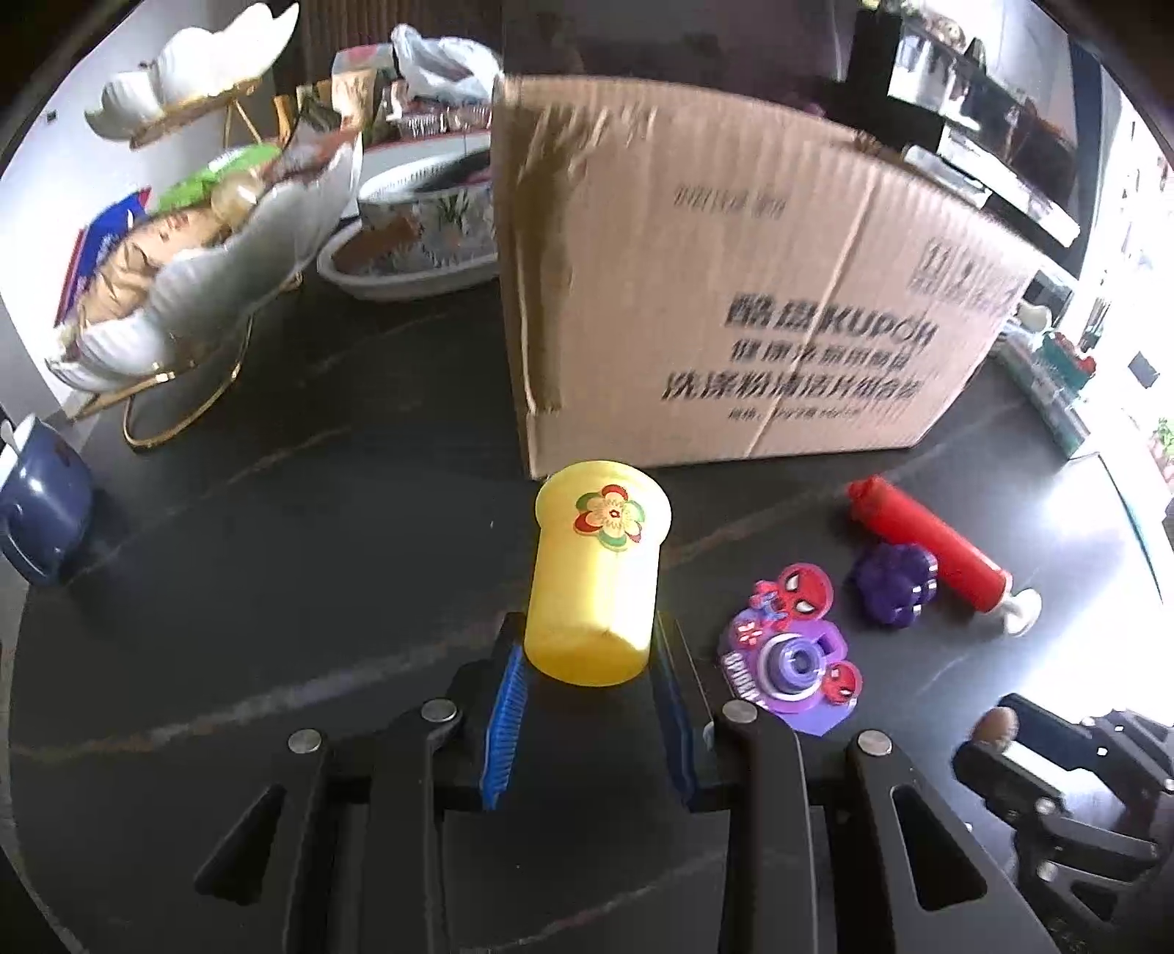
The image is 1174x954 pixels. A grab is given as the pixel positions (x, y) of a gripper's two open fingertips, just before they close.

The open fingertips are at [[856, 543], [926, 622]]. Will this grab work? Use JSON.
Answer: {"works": true}

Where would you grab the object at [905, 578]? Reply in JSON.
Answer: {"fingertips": [[842, 542], [933, 630]]}

